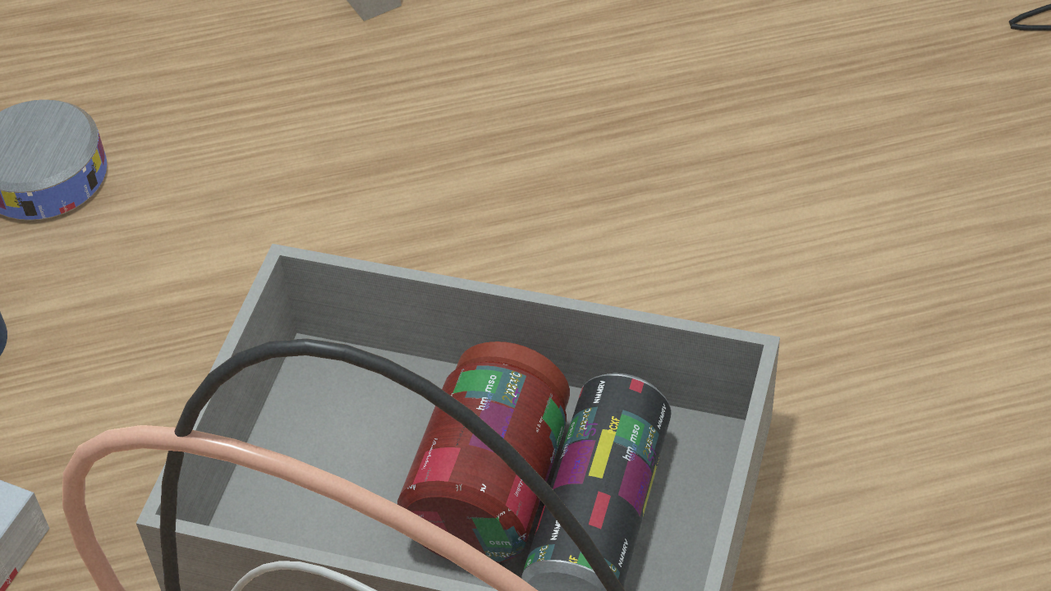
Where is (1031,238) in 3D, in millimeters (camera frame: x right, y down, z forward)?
(318, -36, 1141)

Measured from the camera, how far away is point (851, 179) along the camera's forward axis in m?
1.180

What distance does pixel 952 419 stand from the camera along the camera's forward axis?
105.3 cm

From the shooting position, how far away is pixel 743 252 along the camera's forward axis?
1.143m

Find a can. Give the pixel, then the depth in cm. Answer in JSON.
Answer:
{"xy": [48, 159], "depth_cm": 117.3}

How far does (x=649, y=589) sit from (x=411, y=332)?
0.215 m

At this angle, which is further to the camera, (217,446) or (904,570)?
(904,570)

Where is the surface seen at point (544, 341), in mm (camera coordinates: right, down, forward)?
(11, 27, 1051)

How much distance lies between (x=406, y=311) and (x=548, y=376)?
0.349 feet

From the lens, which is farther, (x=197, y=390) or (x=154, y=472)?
(x=154, y=472)

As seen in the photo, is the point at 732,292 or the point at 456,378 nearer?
the point at 456,378

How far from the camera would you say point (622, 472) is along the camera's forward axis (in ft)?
3.199

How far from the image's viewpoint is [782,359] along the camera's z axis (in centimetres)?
108.6

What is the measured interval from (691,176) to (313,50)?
29.2 centimetres

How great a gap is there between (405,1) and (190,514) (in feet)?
1.547

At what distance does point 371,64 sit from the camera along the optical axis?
1271 mm

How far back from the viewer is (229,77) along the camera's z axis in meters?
1.268

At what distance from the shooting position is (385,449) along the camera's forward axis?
1052mm
